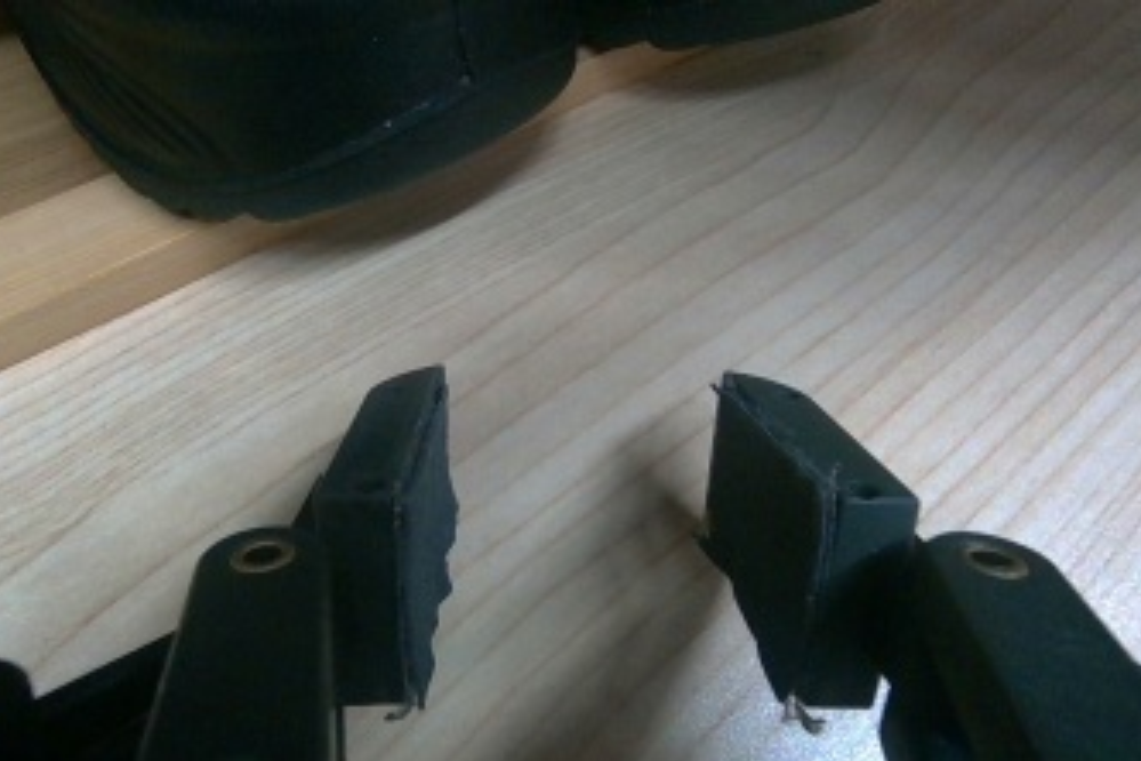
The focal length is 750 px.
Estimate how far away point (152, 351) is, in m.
0.121
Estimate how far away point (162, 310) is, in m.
0.125
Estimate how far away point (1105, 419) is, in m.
0.124
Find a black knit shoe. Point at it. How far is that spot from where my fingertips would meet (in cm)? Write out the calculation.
Where the fingertips would meet: at (577, 461), depth ≈ 11.4 cm
Black knit shoe: at (265, 107), depth ≈ 9.8 cm
Forward = object depth − fingertip depth = 9.8 − 11.4 = -1.6 cm
Right of the fingertips ≈ -4.3 cm
Down from the fingertips ≈ -4.8 cm
Straight-line distance = √(forward² + right² + down²) = √((-1.6)² + (-4.3)² + (-4.8)²) = 6.6 cm
